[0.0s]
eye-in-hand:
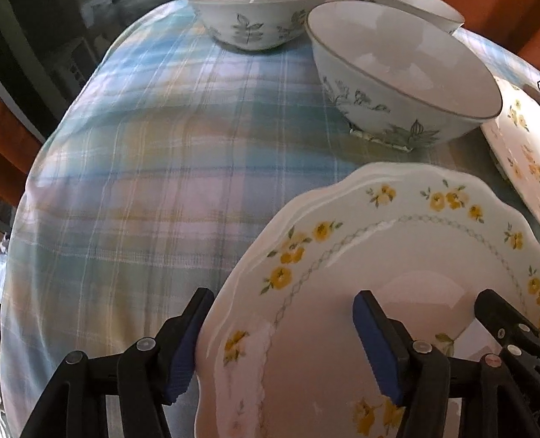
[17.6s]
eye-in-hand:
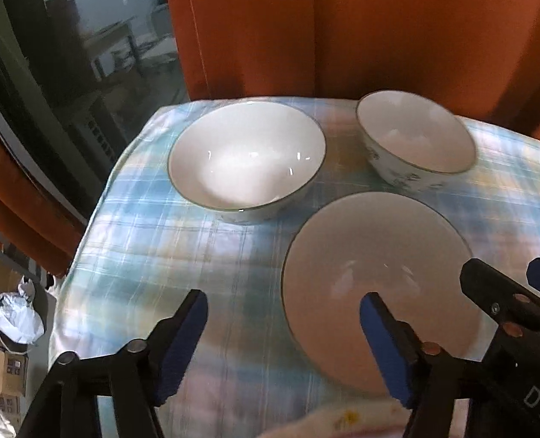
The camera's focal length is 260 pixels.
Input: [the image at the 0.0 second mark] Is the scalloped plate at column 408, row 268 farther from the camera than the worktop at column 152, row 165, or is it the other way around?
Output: The worktop, by depth.
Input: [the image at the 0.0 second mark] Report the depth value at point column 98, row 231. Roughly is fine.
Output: Roughly 14 centimetres from the viewpoint.
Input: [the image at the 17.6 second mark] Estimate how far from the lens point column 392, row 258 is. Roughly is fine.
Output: About 17 centimetres from the camera.
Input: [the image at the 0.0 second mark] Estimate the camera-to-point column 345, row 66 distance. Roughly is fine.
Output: It's roughly 10 centimetres from the lens.
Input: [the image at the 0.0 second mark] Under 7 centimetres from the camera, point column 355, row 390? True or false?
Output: False.
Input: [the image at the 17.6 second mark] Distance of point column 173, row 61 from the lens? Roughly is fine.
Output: Looks like 147 centimetres.
